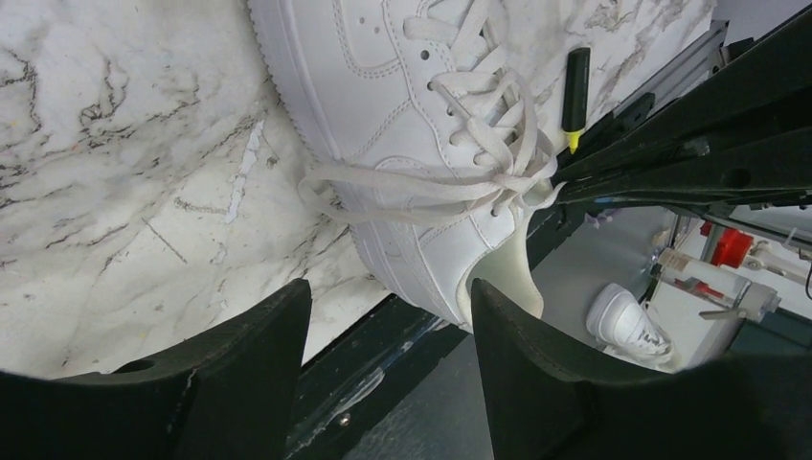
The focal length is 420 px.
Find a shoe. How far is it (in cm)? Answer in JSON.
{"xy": [407, 101], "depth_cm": 18.3}
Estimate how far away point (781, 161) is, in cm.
14.0
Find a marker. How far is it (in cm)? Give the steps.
Location: (576, 88)
Opposite edges: (571, 152), (580, 48)
Size in pixels = sqrt((580 - 571)^2 + (152 - 48)^2) = 104 px
True size: about 10.1 cm
Distance = focal length * true size / size in pixels = 420 * 10.1 / 104 = 40.8 cm
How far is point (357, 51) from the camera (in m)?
0.174
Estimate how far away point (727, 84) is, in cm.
14.8
